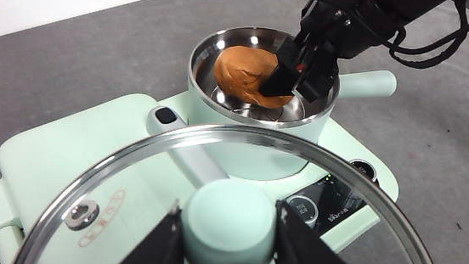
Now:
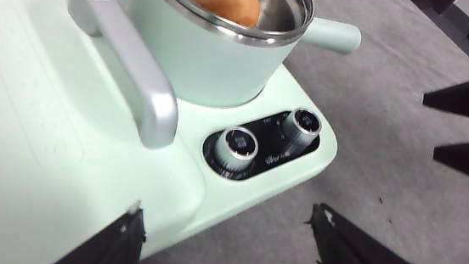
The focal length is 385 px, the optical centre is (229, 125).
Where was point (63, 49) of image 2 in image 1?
[148, 165]
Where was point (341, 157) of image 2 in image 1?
[410, 190]
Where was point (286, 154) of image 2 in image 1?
[345, 209]
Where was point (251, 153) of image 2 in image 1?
[313, 216]
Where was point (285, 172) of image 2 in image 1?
[349, 225]
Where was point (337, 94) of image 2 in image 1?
[394, 126]
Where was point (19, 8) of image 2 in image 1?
[112, 139]
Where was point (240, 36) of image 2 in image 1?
[282, 123]
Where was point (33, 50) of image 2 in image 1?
[128, 172]
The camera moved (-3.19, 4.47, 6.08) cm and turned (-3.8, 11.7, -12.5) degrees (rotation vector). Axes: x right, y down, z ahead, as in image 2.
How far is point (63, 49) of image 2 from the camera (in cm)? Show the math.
Same point in image 1: (148, 165)
Lens distortion: small
Without the rotation = (148, 165) rotated by (3.8, -11.7, 12.5) degrees = (57, 113)
Shift in y = 113 - 49 = 64 px
Pixels from centre = 113 - 125 = -12 px
Depth = (focal length × move down - pixels from centre × move ahead) / shift = (385 × 4.47 - (-12) × 6.08) / 64 = (1720.95 - (-72.96)) / 64 = 1793.91 / 64 = 28.0 cm
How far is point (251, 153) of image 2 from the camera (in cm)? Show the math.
Same point in image 1: (313, 216)
Lens distortion: small
Without the rotation = (313, 216) rotated by (3.8, -11.7, 12.5) degrees = (215, 195)
Shift in y = 195 - 153 = 42 px
Pixels from centre = 195 - 125 = 70 px
Depth = (focal length × move down - pixels from centre × move ahead) / shift = (385 × 4.47 - 70 × 6.08) / 42 = (1720.95 - 425.6) / 42 = 1295.35 / 42 = 30.8 cm
